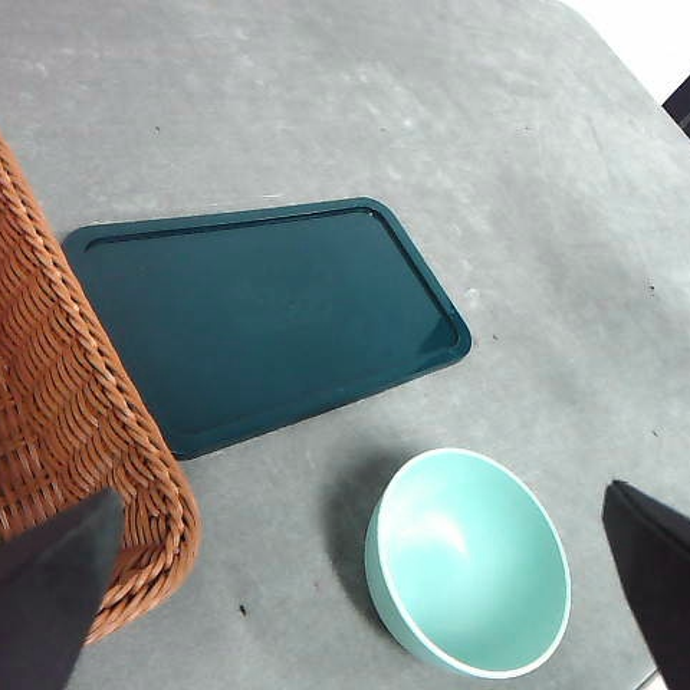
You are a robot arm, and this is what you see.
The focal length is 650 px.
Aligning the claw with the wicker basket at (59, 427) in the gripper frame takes 15.0cm to the left and 7.8cm down.
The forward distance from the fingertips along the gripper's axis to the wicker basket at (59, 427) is 18.0cm.
